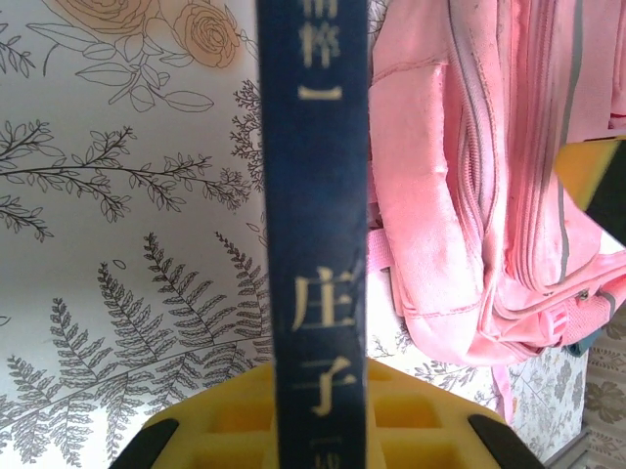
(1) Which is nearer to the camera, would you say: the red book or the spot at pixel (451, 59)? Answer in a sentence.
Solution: I'd need a view that shows the red book, and this one doesn't.
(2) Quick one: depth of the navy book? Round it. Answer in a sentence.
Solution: From the viewpoint of this photo, the navy book is 5 centimetres away.
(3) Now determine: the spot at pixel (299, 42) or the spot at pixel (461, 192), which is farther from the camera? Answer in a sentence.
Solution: Comparing the spot at pixel (461, 192) and the spot at pixel (299, 42), the more distant object is the spot at pixel (461, 192).
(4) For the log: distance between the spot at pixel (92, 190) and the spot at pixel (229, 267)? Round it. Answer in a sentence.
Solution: distance from the spot at pixel (92, 190) to the spot at pixel (229, 267) is roughly 6 centimetres
